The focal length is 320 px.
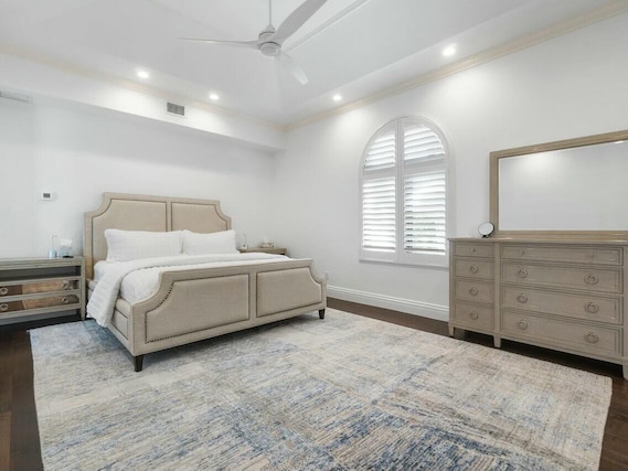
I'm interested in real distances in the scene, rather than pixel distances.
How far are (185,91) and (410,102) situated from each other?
9.94 ft

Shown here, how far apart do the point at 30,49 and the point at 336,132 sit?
150 inches

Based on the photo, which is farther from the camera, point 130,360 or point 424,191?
point 424,191

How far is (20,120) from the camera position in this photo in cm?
368

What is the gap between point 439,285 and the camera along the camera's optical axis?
3.84 m

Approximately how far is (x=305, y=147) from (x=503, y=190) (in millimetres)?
3262

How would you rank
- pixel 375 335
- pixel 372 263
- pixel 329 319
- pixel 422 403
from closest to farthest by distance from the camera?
1. pixel 422 403
2. pixel 375 335
3. pixel 329 319
4. pixel 372 263

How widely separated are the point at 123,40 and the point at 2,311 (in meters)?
3.11

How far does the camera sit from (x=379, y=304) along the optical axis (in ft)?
14.7

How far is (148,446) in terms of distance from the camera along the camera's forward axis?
5.13ft

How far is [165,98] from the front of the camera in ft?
14.4

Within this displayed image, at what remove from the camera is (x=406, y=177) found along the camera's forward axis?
4.13 metres

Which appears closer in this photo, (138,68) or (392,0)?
(392,0)

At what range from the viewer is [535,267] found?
277cm

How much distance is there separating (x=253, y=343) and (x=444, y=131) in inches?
127

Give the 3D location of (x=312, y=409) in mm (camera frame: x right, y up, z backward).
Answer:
(-7, -1053, -1906)

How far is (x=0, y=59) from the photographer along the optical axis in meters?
3.25

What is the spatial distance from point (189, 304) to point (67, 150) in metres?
2.99

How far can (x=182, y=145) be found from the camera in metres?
4.98

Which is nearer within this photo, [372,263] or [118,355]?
[118,355]

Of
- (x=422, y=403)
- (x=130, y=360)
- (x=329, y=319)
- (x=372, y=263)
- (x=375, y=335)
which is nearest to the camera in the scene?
(x=422, y=403)

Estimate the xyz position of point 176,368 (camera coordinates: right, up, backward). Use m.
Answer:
(-1.08, -1.04, -2.45)

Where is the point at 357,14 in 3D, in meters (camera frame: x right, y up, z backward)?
(0.44, 2.28, -3.27)
